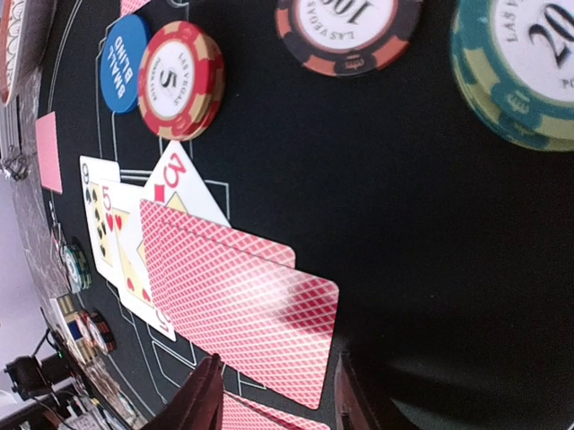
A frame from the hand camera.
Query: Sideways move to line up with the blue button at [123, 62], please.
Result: Left: 0.073 m
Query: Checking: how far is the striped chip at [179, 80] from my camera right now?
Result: Approximately 0.087 m
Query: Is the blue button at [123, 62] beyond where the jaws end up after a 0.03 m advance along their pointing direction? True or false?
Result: True
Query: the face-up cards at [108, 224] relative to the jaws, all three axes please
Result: Left: 0.107 m; up: 0.008 m; forward: 0.090 m
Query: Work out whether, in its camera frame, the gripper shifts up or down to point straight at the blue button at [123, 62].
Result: Up
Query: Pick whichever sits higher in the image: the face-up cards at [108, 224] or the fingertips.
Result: The face-up cards at [108, 224]
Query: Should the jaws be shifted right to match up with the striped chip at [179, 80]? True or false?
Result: False
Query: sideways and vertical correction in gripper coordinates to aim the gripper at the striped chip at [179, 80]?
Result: Left: 0.032 m; up: 0.088 m
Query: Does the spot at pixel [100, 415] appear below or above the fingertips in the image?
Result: Below
